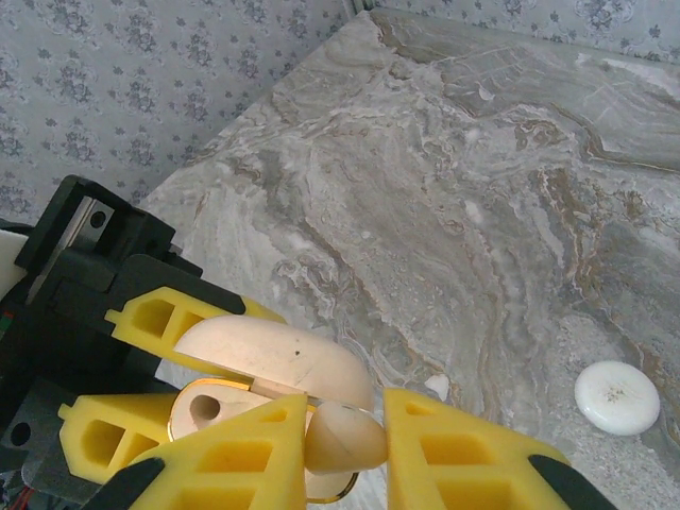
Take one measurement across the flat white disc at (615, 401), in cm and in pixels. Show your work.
Physical span ~ 4.9 cm
Opposite edges: (601, 430), (632, 367)
Span in pixels = sqrt((632 - 601)**2 + (430 - 367)**2) = 70 px
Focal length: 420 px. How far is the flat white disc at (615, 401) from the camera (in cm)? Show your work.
Distance = focal length * physical span / span in pixels = 420 * 4.9 / 70 = 29.4 cm
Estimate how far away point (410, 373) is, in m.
0.36
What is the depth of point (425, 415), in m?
0.08
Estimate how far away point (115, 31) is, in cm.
55.4
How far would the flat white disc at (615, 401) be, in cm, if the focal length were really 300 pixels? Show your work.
Distance = focal length * physical span / span in pixels = 300 * 4.9 / 70 = 21.0 cm
